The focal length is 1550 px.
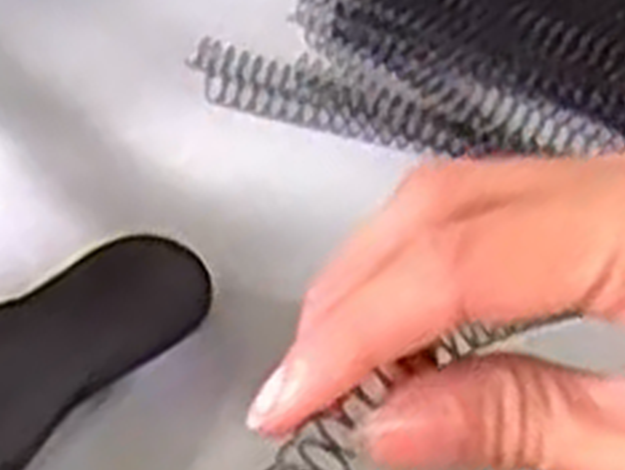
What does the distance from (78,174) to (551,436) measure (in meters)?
0.295

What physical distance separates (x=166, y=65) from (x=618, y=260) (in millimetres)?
346

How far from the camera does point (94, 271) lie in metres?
0.472

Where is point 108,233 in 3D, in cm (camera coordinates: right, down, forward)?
(-6.7, 0.0, 50.7)

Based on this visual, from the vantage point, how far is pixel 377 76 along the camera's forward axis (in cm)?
57.2

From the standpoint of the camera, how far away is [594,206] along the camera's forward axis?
0.829ft

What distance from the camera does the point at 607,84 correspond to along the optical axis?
1.837ft

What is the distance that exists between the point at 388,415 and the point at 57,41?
347mm

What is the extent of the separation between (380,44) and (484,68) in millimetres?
41

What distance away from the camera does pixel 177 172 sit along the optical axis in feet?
1.751

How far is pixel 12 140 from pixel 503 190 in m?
0.307

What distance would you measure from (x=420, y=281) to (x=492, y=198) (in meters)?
0.021

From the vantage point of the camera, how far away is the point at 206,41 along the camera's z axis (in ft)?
1.897

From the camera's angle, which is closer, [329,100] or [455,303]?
[455,303]

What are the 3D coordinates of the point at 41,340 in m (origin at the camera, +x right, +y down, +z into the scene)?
(-0.080, 0.031, 0.459)

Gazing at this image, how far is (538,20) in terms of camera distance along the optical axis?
1.890 feet

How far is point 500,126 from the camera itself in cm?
55.6

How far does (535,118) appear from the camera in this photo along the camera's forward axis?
0.560 metres

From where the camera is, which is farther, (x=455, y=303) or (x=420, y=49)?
(x=420, y=49)

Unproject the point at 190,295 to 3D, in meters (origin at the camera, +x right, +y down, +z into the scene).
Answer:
(-0.037, 0.018, 0.473)

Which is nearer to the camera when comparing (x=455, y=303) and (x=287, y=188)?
(x=455, y=303)
